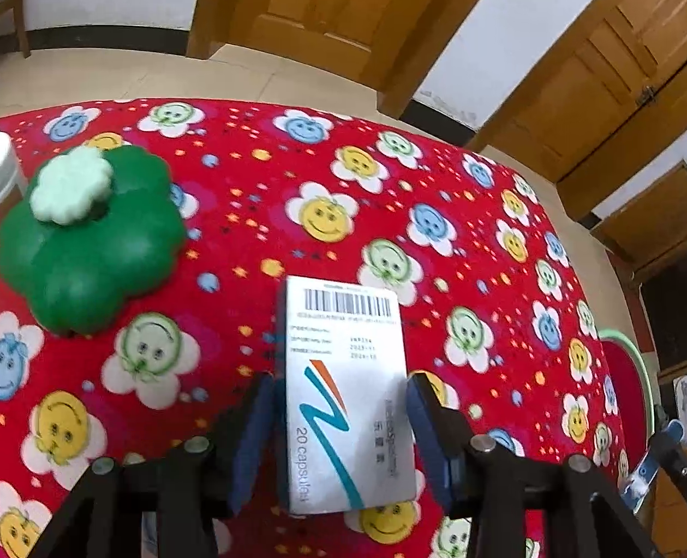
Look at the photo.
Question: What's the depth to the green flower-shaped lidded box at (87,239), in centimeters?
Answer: The z-distance from the camera to the green flower-shaped lidded box at (87,239) is 10.1cm.

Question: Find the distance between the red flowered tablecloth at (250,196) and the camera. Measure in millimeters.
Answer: The depth of the red flowered tablecloth at (250,196) is 165mm.

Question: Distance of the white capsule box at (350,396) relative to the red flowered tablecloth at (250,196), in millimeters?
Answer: The vector from the red flowered tablecloth at (250,196) to the white capsule box at (350,396) has a length of 111mm.

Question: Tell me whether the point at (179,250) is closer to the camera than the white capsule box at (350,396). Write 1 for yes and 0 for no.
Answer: 0

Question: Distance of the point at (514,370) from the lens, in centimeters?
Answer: From the lens, the point at (514,370) is about 18.0cm away.

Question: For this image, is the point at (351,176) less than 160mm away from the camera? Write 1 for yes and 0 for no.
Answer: 0

